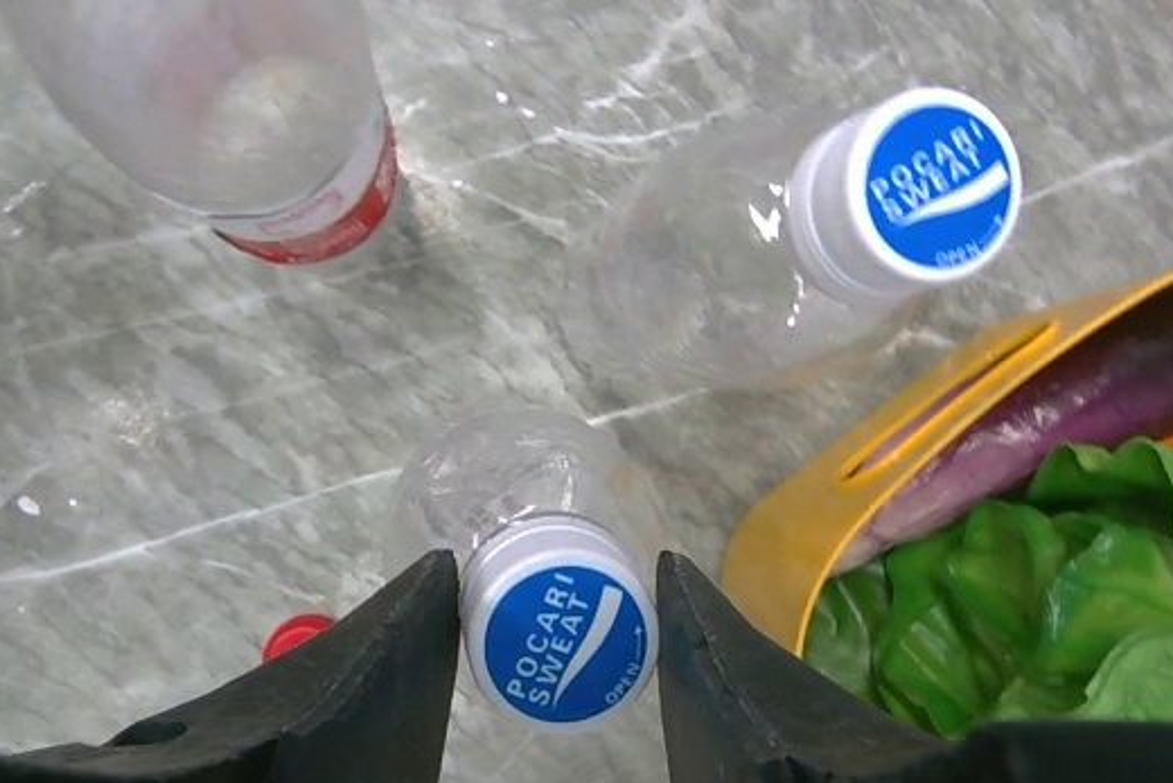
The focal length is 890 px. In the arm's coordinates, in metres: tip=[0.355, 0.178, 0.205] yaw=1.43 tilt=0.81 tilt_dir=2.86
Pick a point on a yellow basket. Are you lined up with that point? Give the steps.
Yellow basket: pixel (797, 531)
Where the gripper would land, going straight down: (553, 574)
Gap right in the image ≈ 0.088 m
Gap up in the image ≈ -0.012 m (measured parallel to the ground, though from here the point appears above the landing spot)
Image right, in the arm's axes = (cos(yaw), sin(yaw)) = (cos(1.43), sin(1.43)) = (0.140, 0.990)
Image up, in the arm's axes = (-sin(yaw), cos(yaw)) = (-0.990, 0.140)
Move = gap right * image right + gap up * image up = 0.088 * (0.140, 0.990) + (-0.012) * (-0.990, 0.140) = (0.024, 0.085) m
Goal = tip + move = (0.355, 0.178) + (0.024, 0.085) = (0.379, 0.263) m
Distance to move = sqrt(0.024^2 + 0.085^2) = 0.088 m
Lined up (within 0.02 m)? 0.088 >= 0.02, so no
